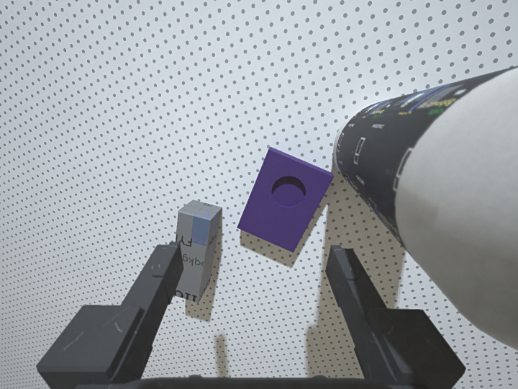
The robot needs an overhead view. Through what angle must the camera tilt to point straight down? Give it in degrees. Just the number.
20
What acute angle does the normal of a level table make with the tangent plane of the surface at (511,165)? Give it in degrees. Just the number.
27
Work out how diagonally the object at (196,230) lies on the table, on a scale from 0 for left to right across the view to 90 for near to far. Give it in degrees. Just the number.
78
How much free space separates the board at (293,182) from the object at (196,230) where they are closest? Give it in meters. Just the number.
0.020
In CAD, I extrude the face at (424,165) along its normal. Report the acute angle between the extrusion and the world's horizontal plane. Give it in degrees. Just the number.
0
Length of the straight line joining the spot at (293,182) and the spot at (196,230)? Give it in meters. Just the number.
0.093
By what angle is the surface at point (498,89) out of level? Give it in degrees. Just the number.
90
